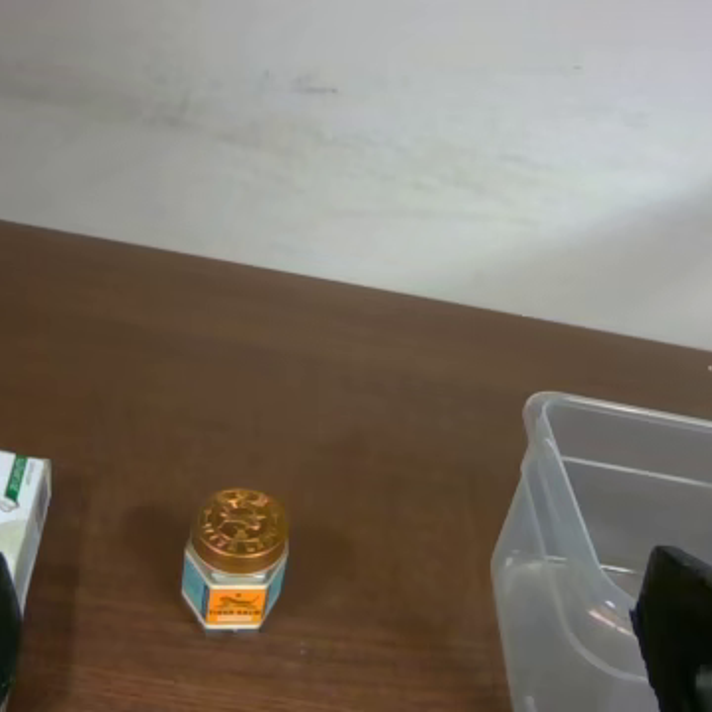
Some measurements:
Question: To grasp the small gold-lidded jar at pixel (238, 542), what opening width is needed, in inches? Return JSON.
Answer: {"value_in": 1.6}

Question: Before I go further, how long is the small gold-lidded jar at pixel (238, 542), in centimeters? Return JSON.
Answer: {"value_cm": 5.9}

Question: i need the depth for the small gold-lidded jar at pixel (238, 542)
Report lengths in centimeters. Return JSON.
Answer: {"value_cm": 25.5}

